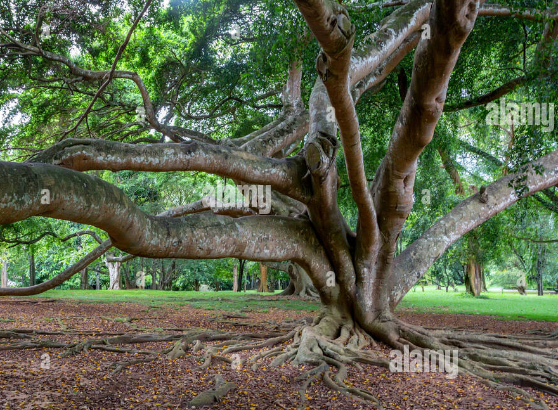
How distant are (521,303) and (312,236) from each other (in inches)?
632

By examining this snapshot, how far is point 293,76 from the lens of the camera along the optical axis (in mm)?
9542

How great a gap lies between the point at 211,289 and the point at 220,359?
3324 cm

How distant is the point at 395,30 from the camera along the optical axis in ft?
23.1

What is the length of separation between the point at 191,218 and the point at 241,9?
7.64 metres

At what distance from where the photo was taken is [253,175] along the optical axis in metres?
6.10

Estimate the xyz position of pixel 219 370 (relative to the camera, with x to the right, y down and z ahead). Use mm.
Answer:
(-700, 1943, 5253)

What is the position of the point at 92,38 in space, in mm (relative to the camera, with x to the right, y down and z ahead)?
(-4016, -3572, 9716)

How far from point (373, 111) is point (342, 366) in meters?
7.50

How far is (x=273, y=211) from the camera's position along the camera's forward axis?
10.6 meters

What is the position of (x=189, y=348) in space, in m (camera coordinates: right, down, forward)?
(-1.28, 2.05, 6.34)

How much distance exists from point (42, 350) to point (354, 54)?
5778 mm

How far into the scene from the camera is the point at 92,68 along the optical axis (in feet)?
37.8

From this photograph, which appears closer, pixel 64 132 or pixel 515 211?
pixel 64 132

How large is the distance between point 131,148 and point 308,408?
338 centimetres

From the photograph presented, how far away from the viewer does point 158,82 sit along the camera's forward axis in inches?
459

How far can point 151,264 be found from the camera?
31.1 m

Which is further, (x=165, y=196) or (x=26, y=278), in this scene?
(x=26, y=278)

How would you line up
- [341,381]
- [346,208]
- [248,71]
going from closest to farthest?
1. [341,381]
2. [248,71]
3. [346,208]

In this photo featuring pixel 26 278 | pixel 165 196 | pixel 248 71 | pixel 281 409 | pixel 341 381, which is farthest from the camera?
pixel 26 278

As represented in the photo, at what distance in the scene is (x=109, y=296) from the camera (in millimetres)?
17988

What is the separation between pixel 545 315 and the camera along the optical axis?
45.5 feet

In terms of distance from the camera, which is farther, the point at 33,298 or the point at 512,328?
the point at 33,298
